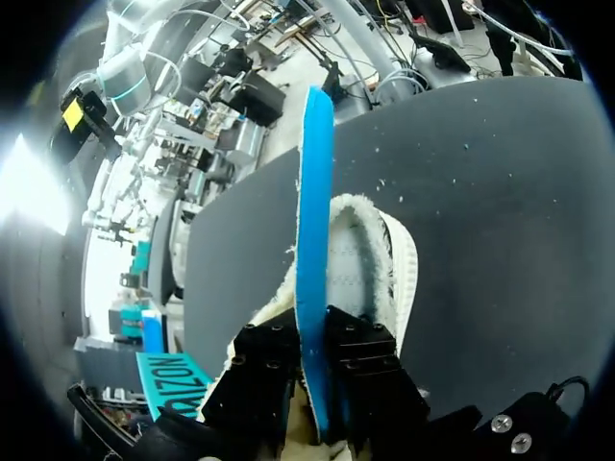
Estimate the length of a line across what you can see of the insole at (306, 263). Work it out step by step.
Real size ≈ 1.3 cm
Edge pixels: (296, 263), (326, 263)
Size in pixels = 326 − 296 = 30 px
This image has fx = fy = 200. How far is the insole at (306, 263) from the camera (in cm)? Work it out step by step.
Depth = focal length × real size / size in pixels = 200 × 1.3 / 30 = 8.7 cm
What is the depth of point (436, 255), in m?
0.13
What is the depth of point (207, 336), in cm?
33.5
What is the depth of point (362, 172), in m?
0.19
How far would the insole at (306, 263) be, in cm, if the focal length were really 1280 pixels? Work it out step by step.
Depth = focal length × real size / size in pixels = 1280 × 1.3 / 30 = 55.5 cm
